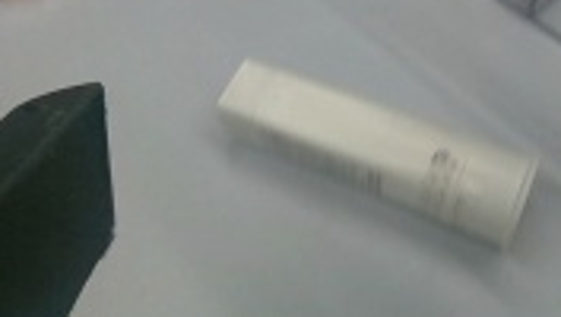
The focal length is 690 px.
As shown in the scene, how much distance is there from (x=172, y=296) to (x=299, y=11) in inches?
4.04

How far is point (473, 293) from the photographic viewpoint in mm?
184

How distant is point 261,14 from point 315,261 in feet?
0.294

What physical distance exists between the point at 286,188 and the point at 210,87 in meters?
0.045

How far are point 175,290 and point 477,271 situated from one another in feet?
0.269

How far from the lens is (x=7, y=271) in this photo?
2.82 inches

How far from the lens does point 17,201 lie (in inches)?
2.84

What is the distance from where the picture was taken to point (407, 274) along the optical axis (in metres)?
0.189

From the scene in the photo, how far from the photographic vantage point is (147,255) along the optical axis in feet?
0.662

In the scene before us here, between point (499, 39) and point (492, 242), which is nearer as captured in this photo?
point (492, 242)

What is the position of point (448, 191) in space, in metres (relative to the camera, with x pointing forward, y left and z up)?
(0.175, -0.043, -0.008)

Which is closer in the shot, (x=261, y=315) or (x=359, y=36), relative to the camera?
(x=261, y=315)

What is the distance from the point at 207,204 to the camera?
8.12 inches

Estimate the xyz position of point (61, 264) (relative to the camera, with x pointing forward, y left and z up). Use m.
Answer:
(0.084, 0.025, -0.012)

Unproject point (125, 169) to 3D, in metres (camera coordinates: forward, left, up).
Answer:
(0.215, 0.047, -0.003)

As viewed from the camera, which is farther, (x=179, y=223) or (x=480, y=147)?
(x=179, y=223)

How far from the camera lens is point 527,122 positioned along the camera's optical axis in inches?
8.01

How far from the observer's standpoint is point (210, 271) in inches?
7.76

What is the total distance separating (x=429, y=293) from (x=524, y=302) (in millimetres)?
24

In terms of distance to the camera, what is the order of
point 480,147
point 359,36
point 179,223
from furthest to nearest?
point 359,36 → point 179,223 → point 480,147

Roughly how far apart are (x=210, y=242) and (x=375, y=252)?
0.153ft

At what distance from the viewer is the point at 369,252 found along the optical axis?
193mm

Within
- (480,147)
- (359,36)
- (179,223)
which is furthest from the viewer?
(359,36)
